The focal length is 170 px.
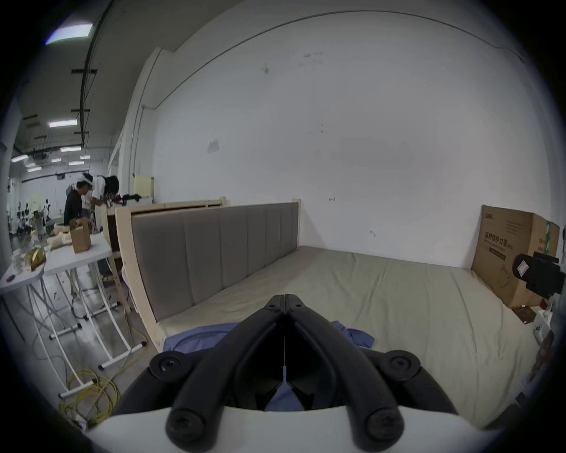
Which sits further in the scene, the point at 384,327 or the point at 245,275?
the point at 245,275

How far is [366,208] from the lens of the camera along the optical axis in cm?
112.2

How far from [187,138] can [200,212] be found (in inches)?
89.86

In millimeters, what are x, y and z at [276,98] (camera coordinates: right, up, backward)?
(-64, 1223, -1293)

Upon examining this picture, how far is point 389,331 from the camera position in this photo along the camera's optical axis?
0.403 metres

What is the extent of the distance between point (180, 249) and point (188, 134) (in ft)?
7.800

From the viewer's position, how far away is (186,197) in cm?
217.9

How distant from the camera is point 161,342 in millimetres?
341

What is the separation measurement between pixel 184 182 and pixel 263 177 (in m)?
1.474

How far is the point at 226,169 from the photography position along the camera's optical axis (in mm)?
1695

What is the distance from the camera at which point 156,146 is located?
2.665 metres

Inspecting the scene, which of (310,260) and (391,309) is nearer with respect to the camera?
(391,309)

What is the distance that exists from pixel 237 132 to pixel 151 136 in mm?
3249

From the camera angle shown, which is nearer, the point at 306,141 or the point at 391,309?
the point at 391,309

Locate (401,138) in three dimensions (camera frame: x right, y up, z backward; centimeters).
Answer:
(84.9, 64.3, -89.9)

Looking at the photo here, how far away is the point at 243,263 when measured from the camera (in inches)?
30.73

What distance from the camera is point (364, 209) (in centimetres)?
113.2

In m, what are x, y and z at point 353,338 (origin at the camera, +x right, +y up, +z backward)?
(0.201, -0.320, -0.388)

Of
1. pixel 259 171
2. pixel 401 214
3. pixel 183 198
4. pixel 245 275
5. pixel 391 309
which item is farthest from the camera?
pixel 183 198

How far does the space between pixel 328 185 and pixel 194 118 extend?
2.196 m

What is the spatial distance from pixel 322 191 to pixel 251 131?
95.4 centimetres

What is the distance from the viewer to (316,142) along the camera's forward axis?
121.1 centimetres

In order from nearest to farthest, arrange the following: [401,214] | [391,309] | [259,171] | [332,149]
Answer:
[391,309]
[401,214]
[332,149]
[259,171]
